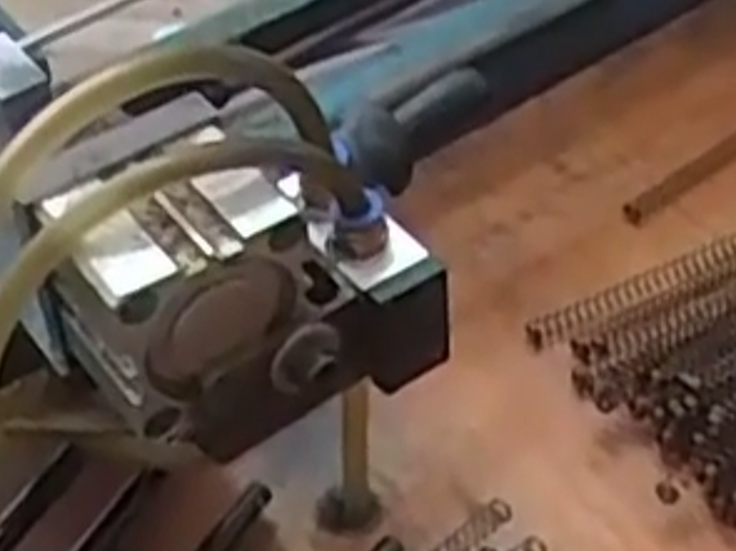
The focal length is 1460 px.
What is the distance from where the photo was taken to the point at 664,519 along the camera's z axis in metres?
0.465

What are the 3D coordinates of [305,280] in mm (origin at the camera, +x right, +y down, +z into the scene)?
(-15, 1, 359)

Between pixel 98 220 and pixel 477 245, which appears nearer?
pixel 98 220

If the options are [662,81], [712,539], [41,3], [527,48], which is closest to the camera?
[712,539]

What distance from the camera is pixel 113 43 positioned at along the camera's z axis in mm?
624

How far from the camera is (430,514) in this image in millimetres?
470

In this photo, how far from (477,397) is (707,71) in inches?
7.33

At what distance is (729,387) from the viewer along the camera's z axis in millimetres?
466

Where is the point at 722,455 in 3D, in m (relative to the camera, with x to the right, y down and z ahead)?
(0.110, 0.056, 0.454)

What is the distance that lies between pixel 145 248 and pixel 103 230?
1.1 cm

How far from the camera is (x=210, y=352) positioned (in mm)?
350

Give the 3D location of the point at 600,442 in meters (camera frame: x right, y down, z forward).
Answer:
(0.078, 0.056, 0.488)

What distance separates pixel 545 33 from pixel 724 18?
121mm

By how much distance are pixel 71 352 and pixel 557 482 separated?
17.6 centimetres

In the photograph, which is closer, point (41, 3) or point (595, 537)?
point (595, 537)

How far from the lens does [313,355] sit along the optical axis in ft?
1.207

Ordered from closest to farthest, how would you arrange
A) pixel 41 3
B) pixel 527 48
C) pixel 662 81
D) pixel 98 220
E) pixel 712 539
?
pixel 98 220, pixel 712 539, pixel 527 48, pixel 662 81, pixel 41 3

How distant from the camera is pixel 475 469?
48.5cm

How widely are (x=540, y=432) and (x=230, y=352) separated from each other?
0.168 m

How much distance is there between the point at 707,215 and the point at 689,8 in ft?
0.287

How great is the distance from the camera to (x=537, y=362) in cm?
51.4

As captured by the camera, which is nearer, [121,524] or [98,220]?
[98,220]

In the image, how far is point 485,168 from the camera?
0.582 meters
